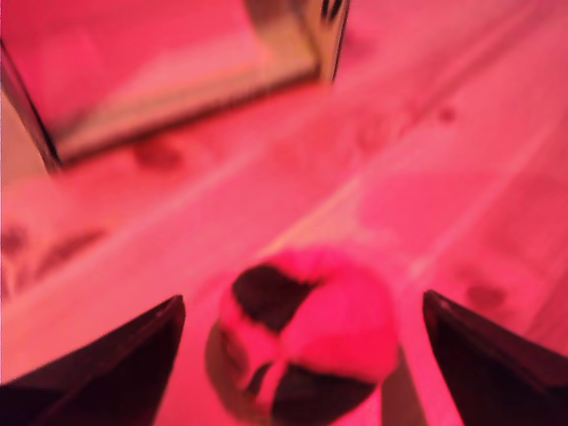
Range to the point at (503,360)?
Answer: 86 mm
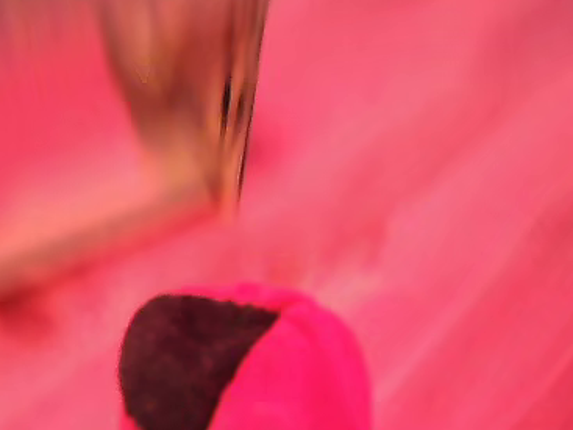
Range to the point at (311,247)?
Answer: 378 mm
